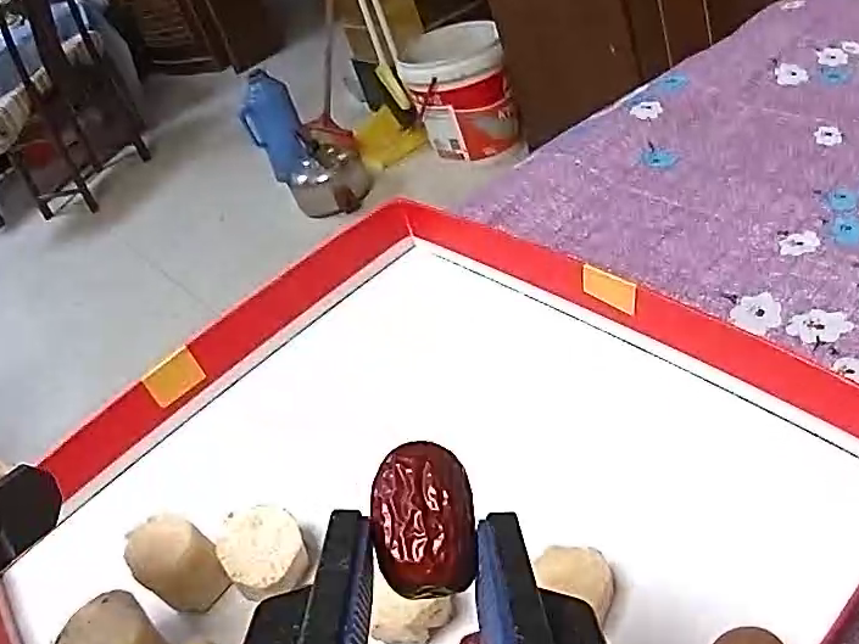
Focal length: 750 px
**Question:** Left or right: which way does the red-rimmed white tray at <746, 483> travel to reach the red date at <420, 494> in this shot?
**Answer:** Left.

**Question:** How does the red date compare with the red-rimmed white tray at <746, 483> in distance from the camera? Answer farther or closer.
**Answer:** Closer.

**Question:** if the fingers only open to 4 centimeters, is the red date too wide for them? (Y/N)
**Answer:** N.

